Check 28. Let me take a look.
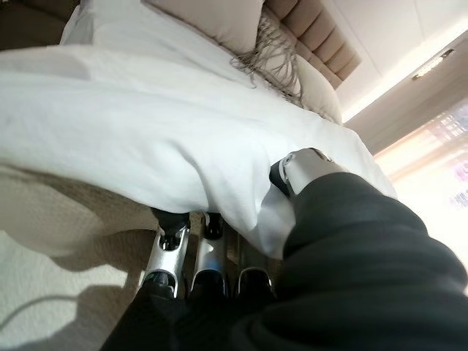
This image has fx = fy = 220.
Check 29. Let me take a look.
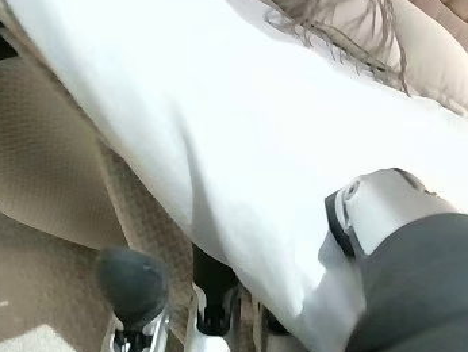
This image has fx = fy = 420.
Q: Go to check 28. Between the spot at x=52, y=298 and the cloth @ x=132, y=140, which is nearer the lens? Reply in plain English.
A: Going with the cloth @ x=132, y=140.
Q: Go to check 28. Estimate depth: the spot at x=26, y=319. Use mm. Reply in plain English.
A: About 184 millimeters.
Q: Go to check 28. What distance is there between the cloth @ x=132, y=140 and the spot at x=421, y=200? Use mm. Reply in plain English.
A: Straight line: 3181 millimeters.
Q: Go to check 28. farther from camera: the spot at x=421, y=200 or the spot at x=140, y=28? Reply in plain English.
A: The spot at x=421, y=200, by depth.
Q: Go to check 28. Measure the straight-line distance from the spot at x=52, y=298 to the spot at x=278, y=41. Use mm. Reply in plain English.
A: Around 1320 millimeters.
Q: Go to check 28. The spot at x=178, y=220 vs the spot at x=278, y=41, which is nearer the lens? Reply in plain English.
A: The spot at x=178, y=220.
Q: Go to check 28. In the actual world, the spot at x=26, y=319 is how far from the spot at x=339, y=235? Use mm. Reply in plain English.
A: Somewhere around 258 millimeters.
